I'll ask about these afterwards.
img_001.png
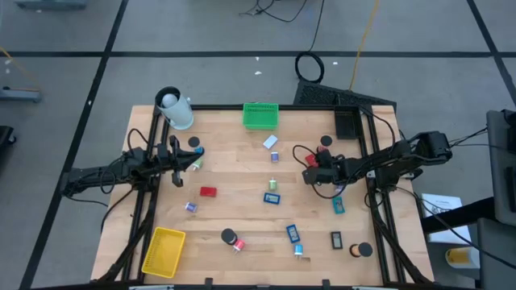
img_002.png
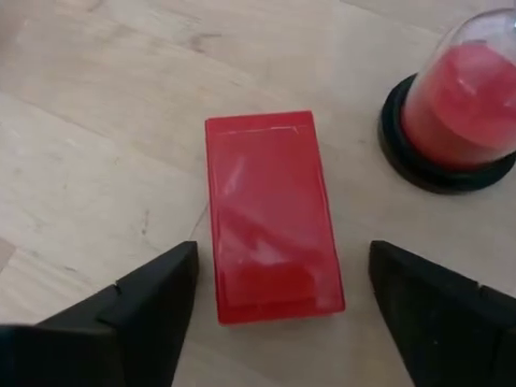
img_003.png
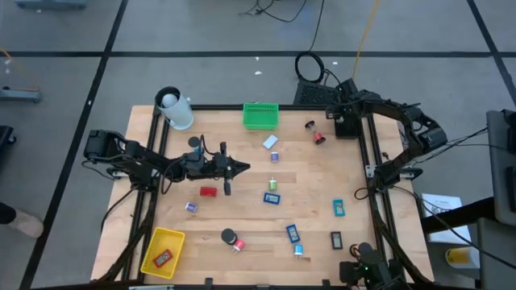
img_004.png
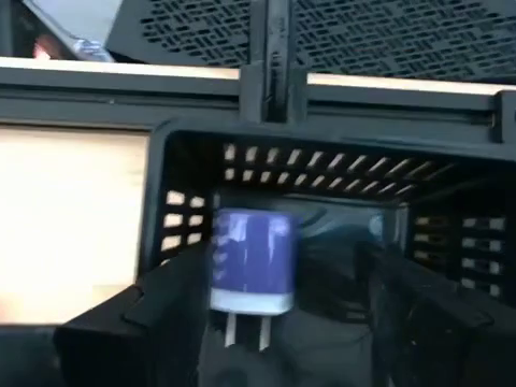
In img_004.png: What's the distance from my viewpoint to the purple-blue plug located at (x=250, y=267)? Its depth is about 11.8 centimeters.
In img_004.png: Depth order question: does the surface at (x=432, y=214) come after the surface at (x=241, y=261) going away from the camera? Yes
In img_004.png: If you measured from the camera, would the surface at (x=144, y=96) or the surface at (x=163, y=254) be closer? The surface at (x=163, y=254) sits closer.
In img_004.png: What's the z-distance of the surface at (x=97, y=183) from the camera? I'd say 14.6 centimeters.
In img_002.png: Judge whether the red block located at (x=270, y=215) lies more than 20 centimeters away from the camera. No
